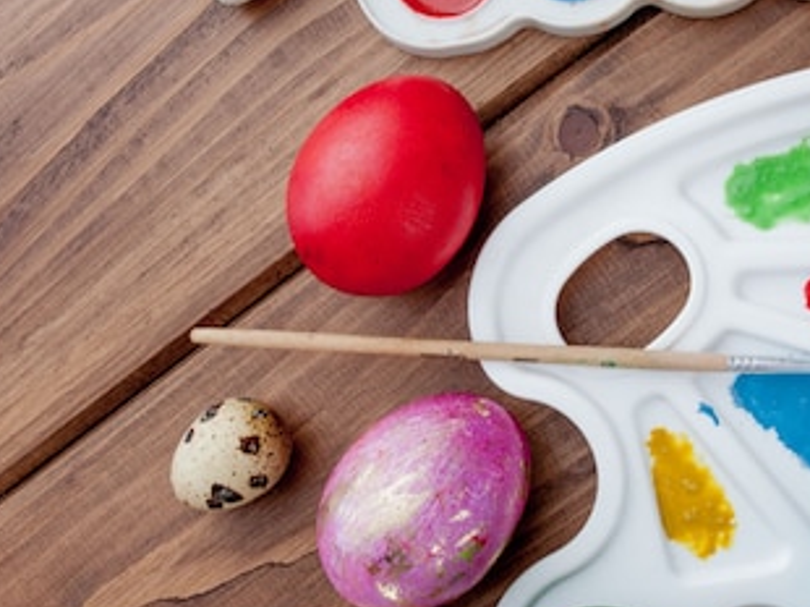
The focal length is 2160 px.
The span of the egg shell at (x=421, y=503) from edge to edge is 0.039 m.
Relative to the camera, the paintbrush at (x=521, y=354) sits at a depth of 0.480 m.
